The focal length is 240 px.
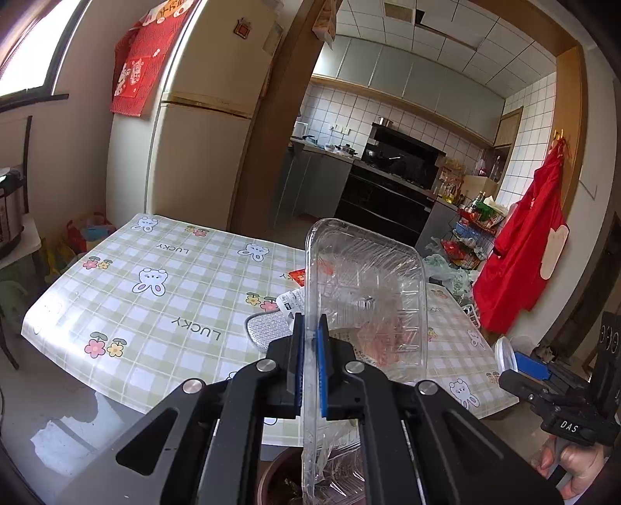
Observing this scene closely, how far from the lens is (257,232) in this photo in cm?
140.6

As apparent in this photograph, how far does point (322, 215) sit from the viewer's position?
2519 millimetres

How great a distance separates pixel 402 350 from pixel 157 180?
0.800 meters

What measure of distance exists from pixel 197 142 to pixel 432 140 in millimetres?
2626

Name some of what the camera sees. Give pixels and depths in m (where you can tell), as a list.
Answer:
- counter (163, 295): 0.411 m
- clear plastic tray (365, 299)

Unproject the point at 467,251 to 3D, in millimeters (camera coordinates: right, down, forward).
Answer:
(1266, -49, 1605)

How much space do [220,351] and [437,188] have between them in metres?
2.724

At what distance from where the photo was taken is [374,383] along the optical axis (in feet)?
0.224

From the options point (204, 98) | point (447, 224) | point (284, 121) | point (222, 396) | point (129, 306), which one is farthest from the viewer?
point (447, 224)

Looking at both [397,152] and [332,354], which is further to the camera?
[397,152]

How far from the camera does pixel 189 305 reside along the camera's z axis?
1.374 ft

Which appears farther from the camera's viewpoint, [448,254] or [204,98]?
[448,254]

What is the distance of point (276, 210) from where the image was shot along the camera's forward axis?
5.998ft

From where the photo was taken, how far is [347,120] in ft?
8.345

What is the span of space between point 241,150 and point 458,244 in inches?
69.03

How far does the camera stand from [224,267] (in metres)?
0.565

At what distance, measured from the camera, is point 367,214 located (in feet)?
7.747

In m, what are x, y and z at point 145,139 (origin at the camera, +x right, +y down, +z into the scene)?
(-0.539, -0.392, 0.580)
